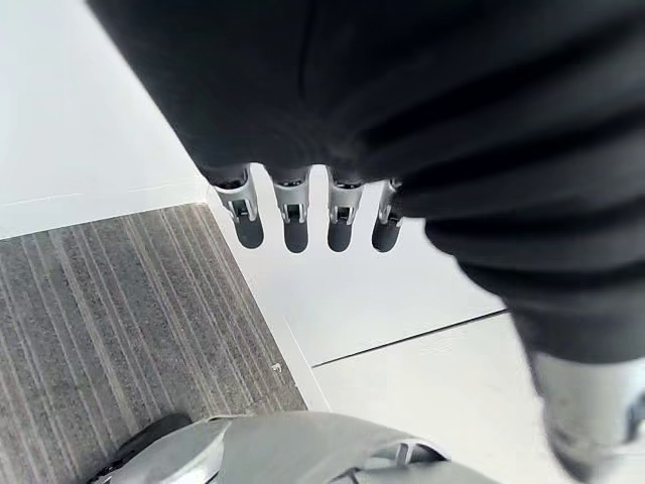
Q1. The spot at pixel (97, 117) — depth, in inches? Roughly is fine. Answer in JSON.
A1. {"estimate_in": 15}

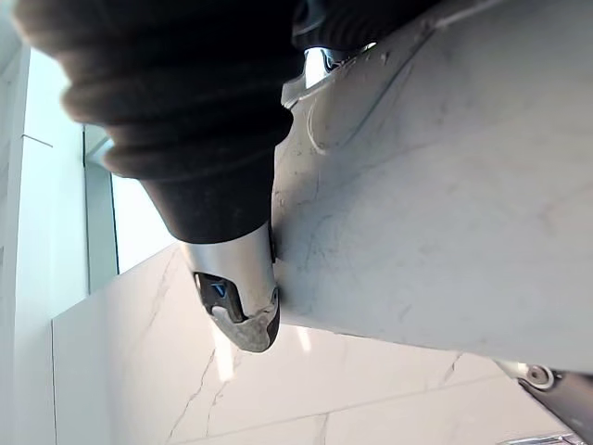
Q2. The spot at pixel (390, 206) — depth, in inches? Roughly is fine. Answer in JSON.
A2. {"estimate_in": 3}

